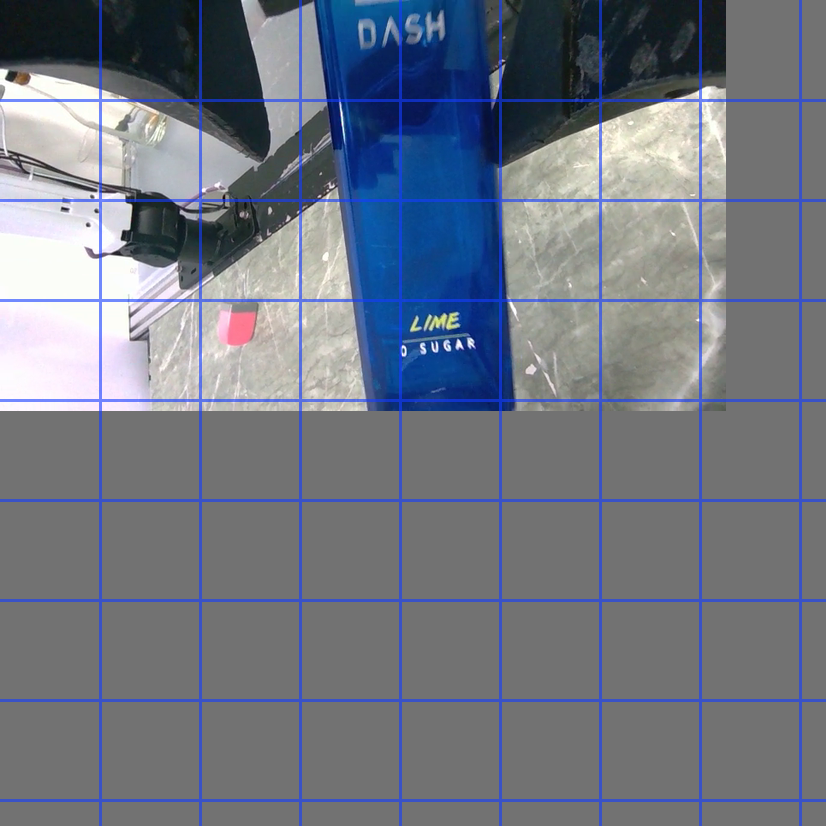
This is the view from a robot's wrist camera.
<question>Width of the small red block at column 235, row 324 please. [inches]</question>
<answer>1.8</answer>
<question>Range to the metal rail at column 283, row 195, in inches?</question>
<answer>20.0</answer>
